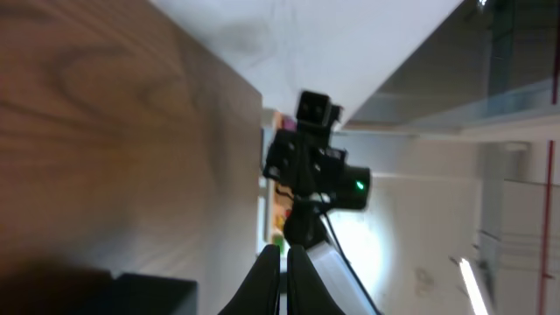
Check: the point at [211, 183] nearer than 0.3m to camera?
No
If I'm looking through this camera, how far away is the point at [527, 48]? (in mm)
About 2330mm from the camera.
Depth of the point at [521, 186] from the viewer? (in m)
2.578m.
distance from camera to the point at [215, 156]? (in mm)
Close to 557mm.
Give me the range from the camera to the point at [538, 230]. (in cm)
Roughly 256.0cm.
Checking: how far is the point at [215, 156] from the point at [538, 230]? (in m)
Just about 3.242m.
